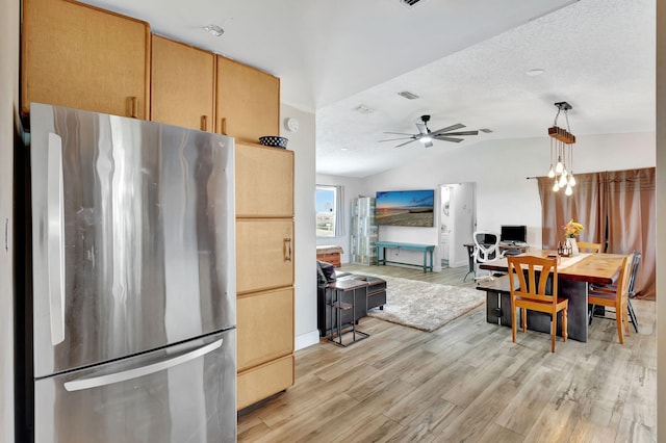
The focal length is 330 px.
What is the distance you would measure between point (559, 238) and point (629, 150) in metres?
1.77

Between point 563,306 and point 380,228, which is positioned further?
point 380,228

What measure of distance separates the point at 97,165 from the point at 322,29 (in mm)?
1463

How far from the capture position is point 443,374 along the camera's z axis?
288cm

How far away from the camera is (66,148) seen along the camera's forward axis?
4.24 feet

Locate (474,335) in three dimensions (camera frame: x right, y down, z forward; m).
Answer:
(1.63, 1.32, 3.83)

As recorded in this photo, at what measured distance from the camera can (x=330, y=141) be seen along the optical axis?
20.8 feet

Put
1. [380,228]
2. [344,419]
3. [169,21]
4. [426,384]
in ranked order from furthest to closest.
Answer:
1. [380,228]
2. [426,384]
3. [344,419]
4. [169,21]

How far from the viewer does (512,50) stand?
305cm

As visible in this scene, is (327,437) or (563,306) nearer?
(327,437)

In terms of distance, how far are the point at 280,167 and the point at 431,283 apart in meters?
5.08

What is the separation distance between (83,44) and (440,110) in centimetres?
445

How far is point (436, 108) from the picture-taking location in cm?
486

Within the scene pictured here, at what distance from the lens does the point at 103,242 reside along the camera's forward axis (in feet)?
4.51

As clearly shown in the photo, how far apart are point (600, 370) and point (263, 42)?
3845 millimetres

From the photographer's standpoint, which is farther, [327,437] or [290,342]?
[290,342]

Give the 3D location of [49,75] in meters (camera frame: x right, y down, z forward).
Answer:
(-1.30, -0.67, 1.52)

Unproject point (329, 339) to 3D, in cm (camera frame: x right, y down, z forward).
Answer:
(-4, 133, 372)

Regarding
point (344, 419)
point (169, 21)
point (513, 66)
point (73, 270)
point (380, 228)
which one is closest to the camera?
point (73, 270)

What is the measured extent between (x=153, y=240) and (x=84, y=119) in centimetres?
56

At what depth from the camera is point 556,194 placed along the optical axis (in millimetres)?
6145

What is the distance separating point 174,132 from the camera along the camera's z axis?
159cm

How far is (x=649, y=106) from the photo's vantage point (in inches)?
164
